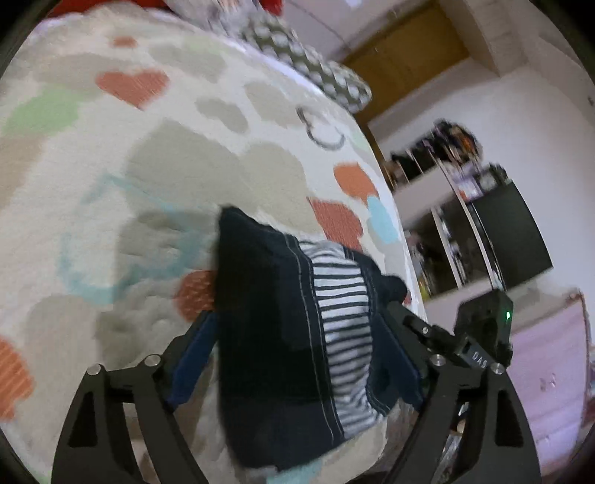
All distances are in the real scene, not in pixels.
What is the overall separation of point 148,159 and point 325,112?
42.0cm

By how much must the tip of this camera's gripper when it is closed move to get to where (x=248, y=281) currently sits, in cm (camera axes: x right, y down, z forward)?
(-3.0, -1.4, 1.6)

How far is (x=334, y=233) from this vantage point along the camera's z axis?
0.841 ft

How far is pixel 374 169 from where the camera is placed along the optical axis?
0.445m

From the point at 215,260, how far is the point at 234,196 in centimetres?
6.4

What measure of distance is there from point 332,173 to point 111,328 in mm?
313

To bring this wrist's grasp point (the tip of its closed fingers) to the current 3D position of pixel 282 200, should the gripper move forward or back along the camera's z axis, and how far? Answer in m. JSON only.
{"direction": "forward", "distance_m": 0.093}

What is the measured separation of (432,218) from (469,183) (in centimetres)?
54.5

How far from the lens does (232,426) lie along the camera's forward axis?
10.4 cm

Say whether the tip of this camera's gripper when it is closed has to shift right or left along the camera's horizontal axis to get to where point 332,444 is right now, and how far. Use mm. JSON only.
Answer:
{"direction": "right", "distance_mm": 26}

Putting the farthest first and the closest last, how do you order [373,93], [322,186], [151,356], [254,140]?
[373,93] → [322,186] → [254,140] → [151,356]

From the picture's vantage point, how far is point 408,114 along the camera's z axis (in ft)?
7.234

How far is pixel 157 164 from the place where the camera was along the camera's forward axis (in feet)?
0.476

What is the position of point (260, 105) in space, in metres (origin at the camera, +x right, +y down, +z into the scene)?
(-0.050, -0.207, 0.279)

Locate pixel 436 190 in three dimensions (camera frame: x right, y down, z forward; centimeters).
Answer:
(97.5, -40.9, 132.1)

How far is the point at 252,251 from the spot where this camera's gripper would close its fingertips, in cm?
5.2

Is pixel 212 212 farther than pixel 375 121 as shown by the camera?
No

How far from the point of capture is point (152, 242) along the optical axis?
4.90 inches

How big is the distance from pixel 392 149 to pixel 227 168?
2695 mm

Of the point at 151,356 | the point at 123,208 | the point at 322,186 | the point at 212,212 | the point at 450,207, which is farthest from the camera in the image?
the point at 450,207

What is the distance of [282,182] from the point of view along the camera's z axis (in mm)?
234

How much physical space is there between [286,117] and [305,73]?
0.306 m

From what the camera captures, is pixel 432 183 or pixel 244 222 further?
pixel 432 183

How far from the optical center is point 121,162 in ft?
0.406

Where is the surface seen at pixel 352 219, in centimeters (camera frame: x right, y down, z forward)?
(7.6, -4.0, 29.7)

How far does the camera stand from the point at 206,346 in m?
0.094

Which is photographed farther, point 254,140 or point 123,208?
point 254,140
